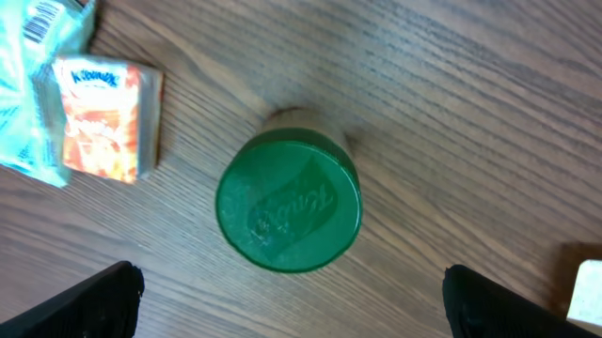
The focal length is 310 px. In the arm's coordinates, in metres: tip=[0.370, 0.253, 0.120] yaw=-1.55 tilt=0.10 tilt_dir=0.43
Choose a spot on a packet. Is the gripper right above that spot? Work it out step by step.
Packet: at (109, 87)
Going straight down, the gripper lands at: (302, 218)
Offset right in the picture ~ -0.115 m
Offset up in the picture ~ 0.049 m
Picture right, in the arm's axes = (cos(yaw), sin(yaw)) = (cos(-1.55), sin(-1.55)) = (0.021, -1.000)
Picture up, in the arm's axes = (-sin(yaw), cos(yaw)) = (1.000, 0.021)
Move = offset right * picture right + offset up * picture up = -0.115 * (0.021, -1.000) + 0.049 * (1.000, 0.021) = (0.047, 0.116) m
Target = tip + move = (0.370, 0.253) + (0.047, 0.116) = (0.417, 0.369) m
Length of the move = sqrt(0.047**2 + 0.116**2) = 0.125 m
Lined up (within 0.02 m)? 0.125 >= 0.02, so no
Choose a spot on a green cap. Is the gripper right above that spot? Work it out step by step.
Green cap: at (289, 196)
Going straight down, the gripper lands at: (302, 218)
Offset right in the picture ~ -0.006 m
Offset up in the picture ~ 0.010 m
Picture right, in the arm's axes = (cos(yaw), sin(yaw)) = (cos(-1.55), sin(-1.55)) = (0.021, -1.000)
Picture up, in the arm's axes = (-sin(yaw), cos(yaw)) = (1.000, 0.021)
Move = offset right * picture right + offset up * picture up = -0.006 * (0.021, -1.000) + 0.010 * (1.000, 0.021) = (0.010, 0.006) m
Target = tip + move = (0.370, 0.253) + (0.010, 0.006) = (0.380, 0.259) m
Length of the move = sqrt(0.010**2 + 0.006**2) = 0.012 m
Lined up (within 0.02 m)? 0.012 < 0.02, so yes
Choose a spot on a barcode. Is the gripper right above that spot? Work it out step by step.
Barcode: at (40, 22)
Going straight down, the gripper lands at: (302, 218)
Offset right in the picture ~ -0.149 m
Offset up in the picture ~ 0.085 m
Picture right, in the arm's axes = (cos(yaw), sin(yaw)) = (cos(-1.55), sin(-1.55)) = (0.021, -1.000)
Picture up, in the arm's axes = (-sin(yaw), cos(yaw)) = (1.000, 0.021)
Move = offset right * picture right + offset up * picture up = -0.149 * (0.021, -1.000) + 0.085 * (1.000, 0.021) = (0.082, 0.151) m
Target = tip + move = (0.370, 0.253) + (0.082, 0.151) = (0.452, 0.404) m
Length of the move = sqrt(0.082**2 + 0.151**2) = 0.172 m
Lined up (within 0.02 m)? 0.172 >= 0.02, so no
